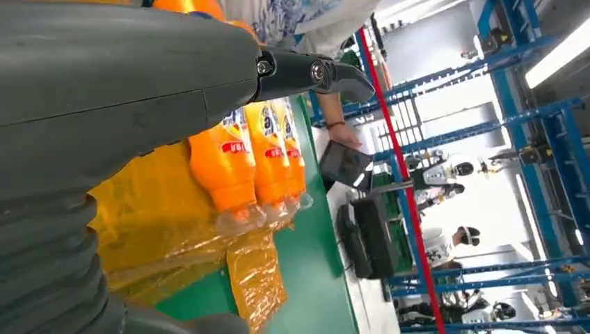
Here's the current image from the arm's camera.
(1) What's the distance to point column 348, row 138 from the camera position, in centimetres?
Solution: Approximately 96.9 centimetres
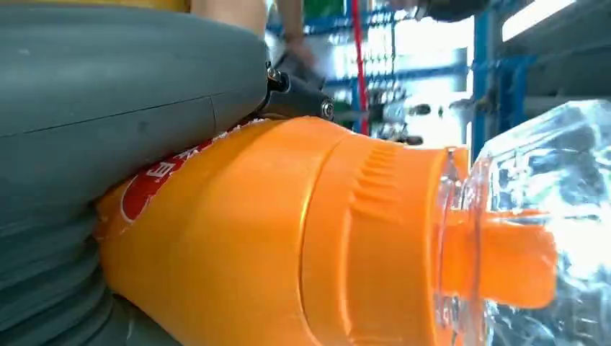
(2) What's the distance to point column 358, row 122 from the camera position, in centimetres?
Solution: Approximately 231.6 centimetres
